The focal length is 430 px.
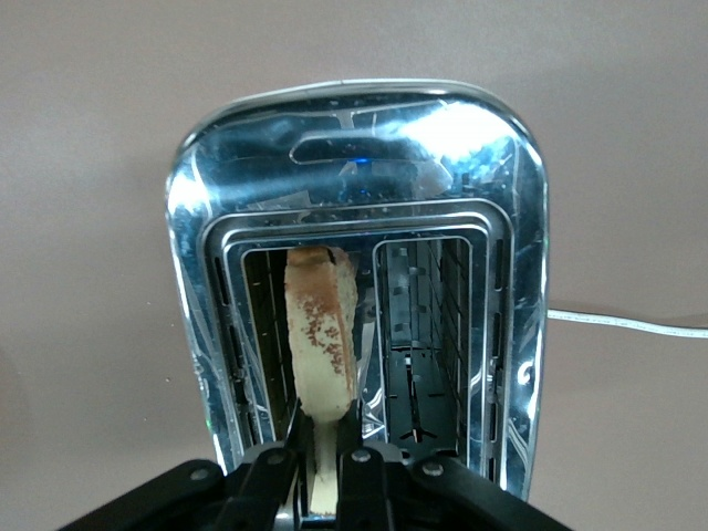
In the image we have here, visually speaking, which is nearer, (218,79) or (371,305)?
(371,305)

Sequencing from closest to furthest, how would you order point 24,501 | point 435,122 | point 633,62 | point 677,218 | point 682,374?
point 435,122 → point 633,62 → point 677,218 → point 682,374 → point 24,501

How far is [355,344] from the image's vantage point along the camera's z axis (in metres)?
0.183

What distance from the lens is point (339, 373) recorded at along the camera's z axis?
5.77 inches

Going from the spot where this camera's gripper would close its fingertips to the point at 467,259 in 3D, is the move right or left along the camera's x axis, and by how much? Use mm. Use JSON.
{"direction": "right", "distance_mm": 54}

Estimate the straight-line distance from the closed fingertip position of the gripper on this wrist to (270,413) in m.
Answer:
0.044

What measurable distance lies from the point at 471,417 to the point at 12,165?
1.290 feet

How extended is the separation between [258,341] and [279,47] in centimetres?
22.6

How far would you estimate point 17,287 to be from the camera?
1.250ft

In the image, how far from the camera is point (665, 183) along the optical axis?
1.061ft

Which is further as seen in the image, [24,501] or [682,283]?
[24,501]

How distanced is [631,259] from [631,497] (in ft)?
0.848

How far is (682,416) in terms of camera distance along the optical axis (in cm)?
39.3

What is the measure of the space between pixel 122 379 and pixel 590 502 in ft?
1.587

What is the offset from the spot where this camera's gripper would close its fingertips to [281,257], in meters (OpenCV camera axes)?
(-0.022, -0.064, 0.024)

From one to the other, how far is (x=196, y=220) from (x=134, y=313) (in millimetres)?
270

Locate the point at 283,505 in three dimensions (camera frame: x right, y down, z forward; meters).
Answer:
(-0.017, 0.054, 0.097)

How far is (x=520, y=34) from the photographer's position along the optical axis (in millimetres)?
295

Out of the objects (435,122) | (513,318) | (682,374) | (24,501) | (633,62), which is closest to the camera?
(435,122)

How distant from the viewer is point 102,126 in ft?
1.082

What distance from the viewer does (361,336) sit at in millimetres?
182

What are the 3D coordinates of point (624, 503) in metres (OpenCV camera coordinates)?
(0.273, 0.241, 0.432)

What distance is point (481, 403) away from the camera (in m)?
0.190

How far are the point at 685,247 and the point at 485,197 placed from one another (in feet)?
0.937

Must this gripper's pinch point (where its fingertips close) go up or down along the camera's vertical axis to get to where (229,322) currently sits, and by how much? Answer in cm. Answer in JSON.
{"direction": "up", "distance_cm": 3.7}

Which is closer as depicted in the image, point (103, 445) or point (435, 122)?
point (435, 122)

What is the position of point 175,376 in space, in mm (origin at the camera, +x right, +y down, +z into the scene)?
(-173, 104, 406)
